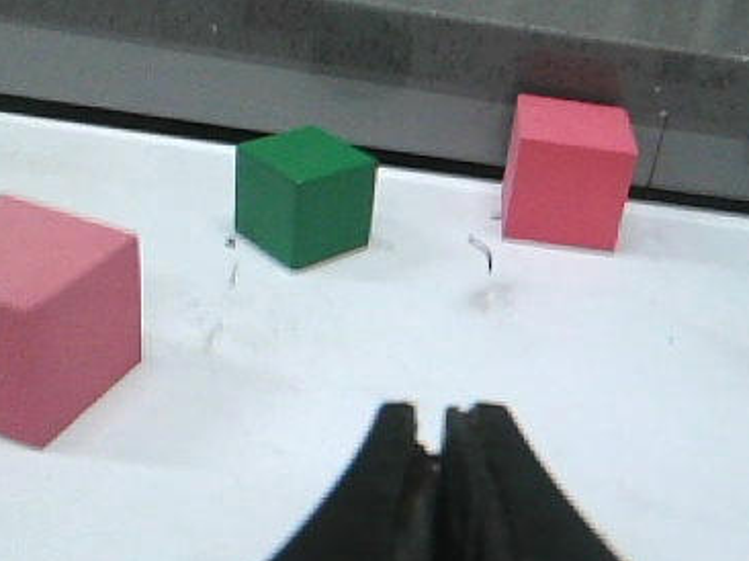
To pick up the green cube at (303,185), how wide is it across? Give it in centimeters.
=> 6.4cm
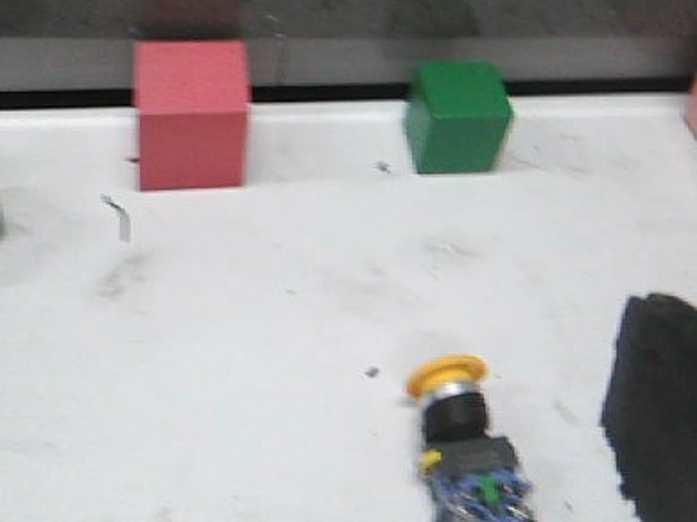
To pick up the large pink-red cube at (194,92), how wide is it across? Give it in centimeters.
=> 5.5cm
